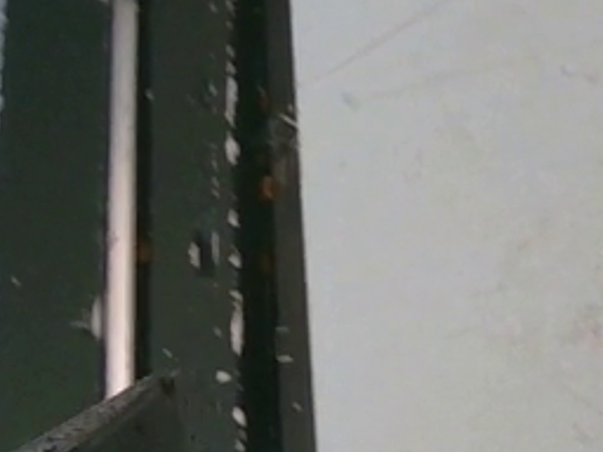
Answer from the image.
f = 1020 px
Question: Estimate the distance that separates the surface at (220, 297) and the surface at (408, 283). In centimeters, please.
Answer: Best guess: 7.8 centimeters.

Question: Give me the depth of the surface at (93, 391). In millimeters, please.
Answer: That's 421 millimeters.

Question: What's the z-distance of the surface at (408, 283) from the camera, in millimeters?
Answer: Around 380 millimeters.

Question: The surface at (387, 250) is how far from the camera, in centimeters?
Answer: 38.9 centimeters from the camera.

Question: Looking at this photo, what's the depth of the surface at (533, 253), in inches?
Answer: The surface at (533, 253) sits about 14.3 inches away.

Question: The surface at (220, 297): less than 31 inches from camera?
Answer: yes

